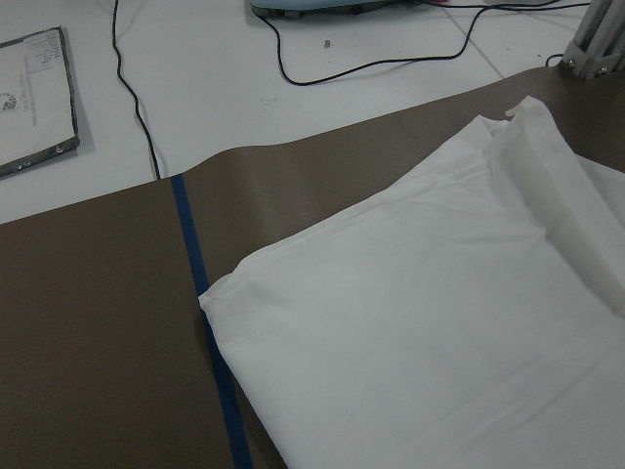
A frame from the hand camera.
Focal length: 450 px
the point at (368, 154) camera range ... 15.0 inches
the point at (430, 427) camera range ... 10.5 inches
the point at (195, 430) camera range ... 10.7 inches
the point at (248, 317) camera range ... 12.2 inches
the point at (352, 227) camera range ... 13.5 inches
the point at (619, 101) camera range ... 15.7 inches
